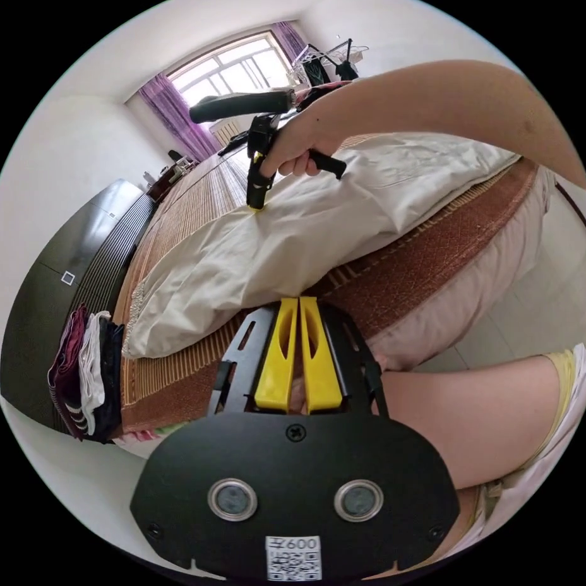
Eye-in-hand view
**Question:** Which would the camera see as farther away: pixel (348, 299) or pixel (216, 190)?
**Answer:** pixel (216, 190)

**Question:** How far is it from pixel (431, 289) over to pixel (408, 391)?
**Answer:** around 122 mm

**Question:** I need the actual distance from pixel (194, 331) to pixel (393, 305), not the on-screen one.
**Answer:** around 286 mm

